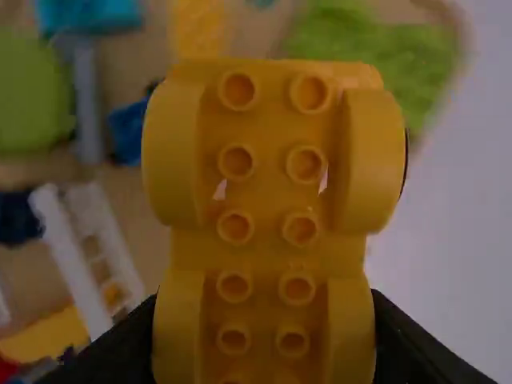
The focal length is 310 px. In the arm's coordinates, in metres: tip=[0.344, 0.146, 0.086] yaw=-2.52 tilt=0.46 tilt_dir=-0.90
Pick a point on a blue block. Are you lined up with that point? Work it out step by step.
Blue block: at (78, 16)
Where the gripper would land: (264, 308)
Gap right in the image ≈ -0.109 m
Gap up in the image ≈ 0.140 m
Image right, in the arm's axes = (cos(yaw), sin(yaw)) = (cos(-2.52), sin(-2.52)) = (-0.813, -0.582)
Image up, in the arm's axes = (-sin(yaw), cos(yaw)) = (0.582, -0.813)
Move = gap right × image right + gap up × image up = -0.109 × (-0.813, -0.582) + 0.140 × (0.582, -0.813) = (0.170, -0.050) m
New position = tip + move = (0.344, 0.146) + (0.170, -0.050) = (0.514, 0.096) m
Length of the move = √(0.170² + (-0.050)²) = 0.177 m
Lined up (within 0.02 m)? 0.177 ≥ 0.02, so no
